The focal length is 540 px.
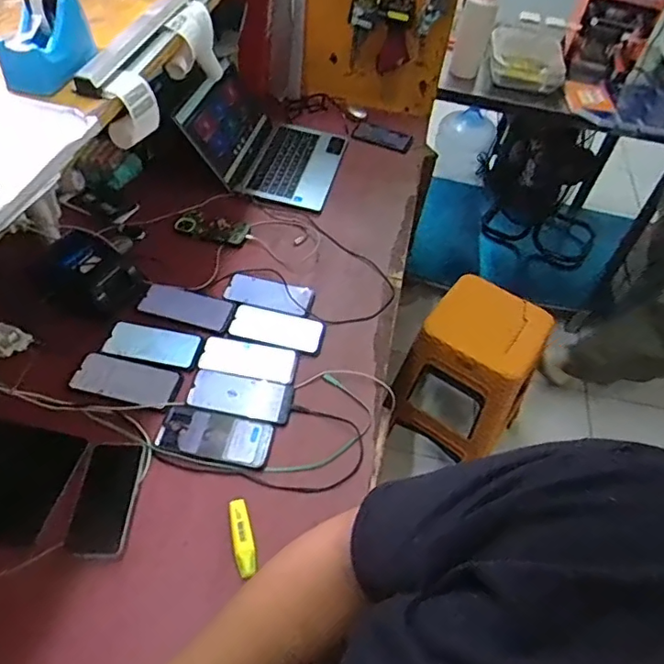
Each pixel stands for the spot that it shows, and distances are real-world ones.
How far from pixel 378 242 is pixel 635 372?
3.704ft

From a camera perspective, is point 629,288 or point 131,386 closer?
point 131,386

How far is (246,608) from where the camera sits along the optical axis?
1.438 feet

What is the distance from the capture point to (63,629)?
25.79 inches

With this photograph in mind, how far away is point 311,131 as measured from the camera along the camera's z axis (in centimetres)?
144.6

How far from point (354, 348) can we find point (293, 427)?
0.622 feet

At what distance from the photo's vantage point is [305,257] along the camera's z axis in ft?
3.736

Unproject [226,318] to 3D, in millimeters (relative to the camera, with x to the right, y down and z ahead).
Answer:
(-193, -24, 986)

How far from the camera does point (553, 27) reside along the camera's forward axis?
1.919 meters

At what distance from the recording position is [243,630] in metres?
0.429

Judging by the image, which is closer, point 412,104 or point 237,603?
point 237,603

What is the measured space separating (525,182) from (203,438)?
200.8 centimetres

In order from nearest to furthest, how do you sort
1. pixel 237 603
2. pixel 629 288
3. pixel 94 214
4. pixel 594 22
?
pixel 237 603 → pixel 94 214 → pixel 594 22 → pixel 629 288

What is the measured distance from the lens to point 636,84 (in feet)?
6.053

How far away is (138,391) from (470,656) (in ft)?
2.426

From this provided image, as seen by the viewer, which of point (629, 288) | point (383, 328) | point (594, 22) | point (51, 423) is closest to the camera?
point (51, 423)

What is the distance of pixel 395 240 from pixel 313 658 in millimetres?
917

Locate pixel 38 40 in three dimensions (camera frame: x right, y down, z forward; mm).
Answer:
(-340, -338, 629)

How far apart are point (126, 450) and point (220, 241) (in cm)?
50.2

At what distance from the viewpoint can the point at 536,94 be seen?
1.487 metres

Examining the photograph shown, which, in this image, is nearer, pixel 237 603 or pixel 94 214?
pixel 237 603

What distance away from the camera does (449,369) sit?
1429 mm

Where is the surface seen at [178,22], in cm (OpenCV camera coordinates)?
(-22.3, -44.9, 78.6)
